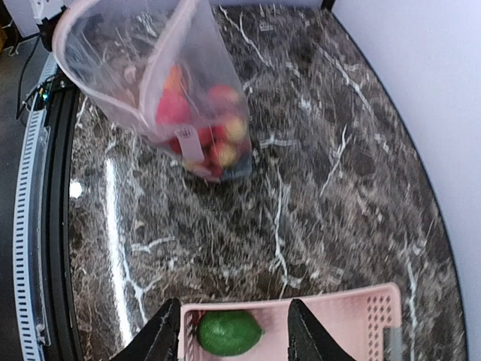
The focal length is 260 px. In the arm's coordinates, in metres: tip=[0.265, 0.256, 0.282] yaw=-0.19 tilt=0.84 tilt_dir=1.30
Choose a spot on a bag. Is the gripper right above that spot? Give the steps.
Bag: at (146, 92)
Going straight down, the gripper lands at: (218, 291)
Error right in the image ≈ -0.047 m
Error up in the image ≈ 0.105 m
Image right, in the arm's axes = (cos(yaw), sin(yaw)) = (cos(-0.19), sin(-0.19)) = (0.982, -0.189)
Image up, in the arm's axes = (-sin(yaw), cos(yaw)) = (0.189, 0.982)
Move = error right * image right + error up * image up = -0.047 * (0.982, -0.189) + 0.105 * (0.189, 0.982) = (-0.026, 0.112) m
Target = tip + move = (0.265, 0.256) + (-0.026, 0.112) = (0.239, 0.368) m
Distance to move = sqrt((-0.026)^2 + 0.112^2) = 0.115 m
Lined up (within 0.02 m)? 0.115 >= 0.02, so no
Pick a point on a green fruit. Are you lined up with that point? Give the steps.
Green fruit: at (226, 332)
Going straight down, the gripper lands at: (218, 291)
Error right in the image ≈ 0.009 m
Error up in the image ≈ -0.050 m
Image right, in the arm's axes = (cos(yaw), sin(yaw)) = (cos(-0.19), sin(-0.19)) = (0.982, -0.189)
Image up, in the arm's axes = (-sin(yaw), cos(yaw)) = (0.189, 0.982)
Move = error right * image right + error up * image up = 0.009 * (0.982, -0.189) + (-0.050) * (0.189, 0.982) = (-0.001, -0.051) m
Target = tip + move = (0.265, 0.256) + (-0.001, -0.051) = (0.264, 0.205) m
Distance to move = sqrt((-0.001)^2 + (-0.051)^2) = 0.051 m
Lined up (within 0.02 m)? 0.051 >= 0.02, so no
